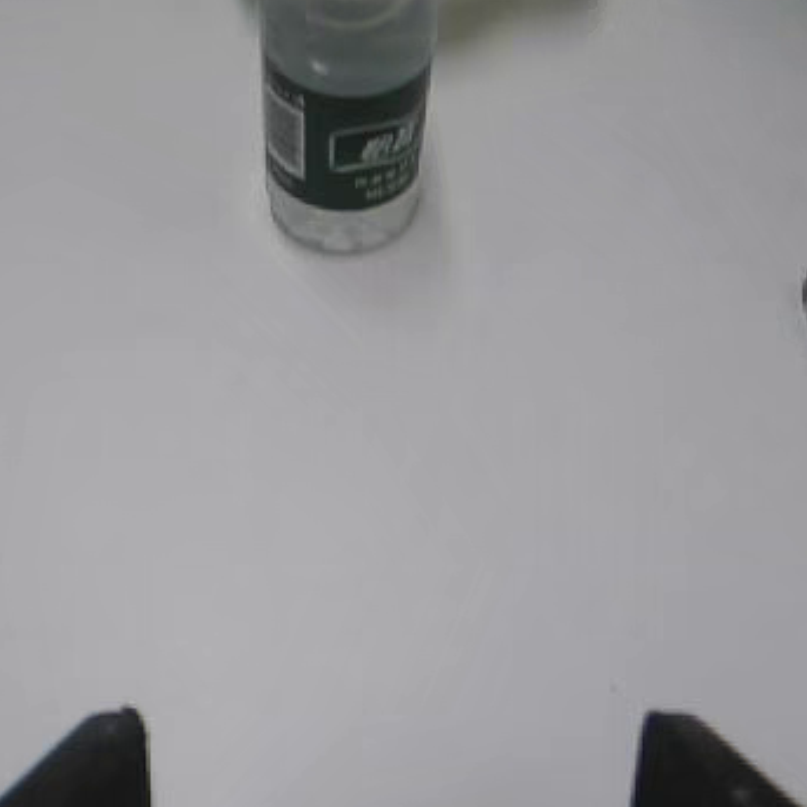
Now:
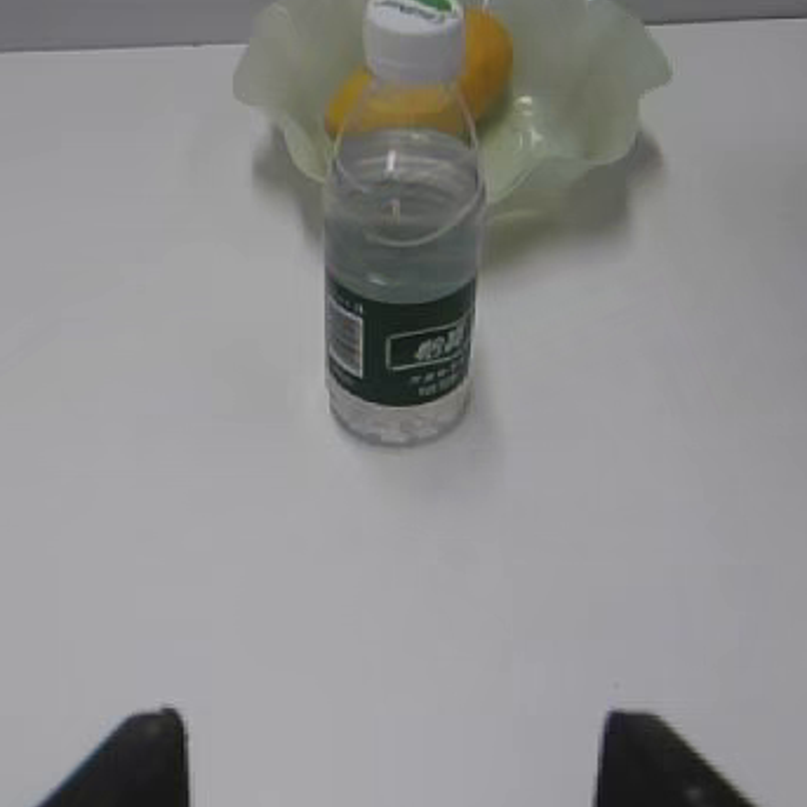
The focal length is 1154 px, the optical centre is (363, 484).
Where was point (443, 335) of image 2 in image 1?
[392, 132]
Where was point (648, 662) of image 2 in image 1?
[594, 488]
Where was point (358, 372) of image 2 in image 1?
[299, 173]
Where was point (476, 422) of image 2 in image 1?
[427, 226]
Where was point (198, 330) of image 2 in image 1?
[122, 113]
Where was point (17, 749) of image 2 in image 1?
out of view
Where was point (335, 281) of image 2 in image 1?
[273, 67]
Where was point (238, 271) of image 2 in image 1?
[166, 44]
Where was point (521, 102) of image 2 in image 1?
out of view
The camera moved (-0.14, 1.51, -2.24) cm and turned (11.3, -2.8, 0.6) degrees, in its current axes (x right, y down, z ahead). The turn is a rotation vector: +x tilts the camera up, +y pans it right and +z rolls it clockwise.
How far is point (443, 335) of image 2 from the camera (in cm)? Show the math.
In image 1: (392, 132)
Lens distortion: small
Corrected for the turn = (392, 132) rotated by (-11.3, 2.8, -0.6) degrees = (444, 369)
Parallax in y = 369 - 335 = 34 px
Pixels from centre = 369 - 484 = -115 px
Depth = (focal length * move down - pixels from centre * move ahead) / parallax = (1154 * 1.51 - (-115) * (-2.24)) / 34 = (1742.54 - 257.6) / 34 = 1484.94 / 34 = 43.7 cm
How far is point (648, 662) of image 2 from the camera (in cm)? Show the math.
In image 1: (594, 488)
Lens distortion: small
Corrected for the turn = (594, 488) rotated by (-11.3, 2.8, -0.6) degrees = (660, 717)
Parallax in y = 717 - 662 = 55 px
Pixels from centre = 717 - 484 = 233 px
Depth = (focal length * move down - pixels from centre * move ahead) / parallax = (1154 * 1.51 - 233 * (-2.24)) / 55 = (1742.54 - (-521.92)) / 55 = 2264.46 / 55 = 41.2 cm
